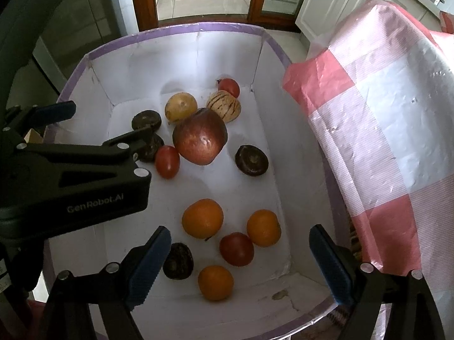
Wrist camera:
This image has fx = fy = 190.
Project the centers of the red fruit seen at <167, 163> and the orange seen at <263, 227> onto the image's horizontal axis. Which end of the resulting interval, right or left, comes from the orange seen at <263, 227>?

Right.

To approach the red fruit seen at <167, 163> from the side away from the orange seen at <263, 227>, do I come in from the left or right, in the camera view?

Left.

If the left and right halves of the photo were swapped, would the part of the purple-rimmed white cardboard box seen at <132, 75> end up in the right half?

Yes.

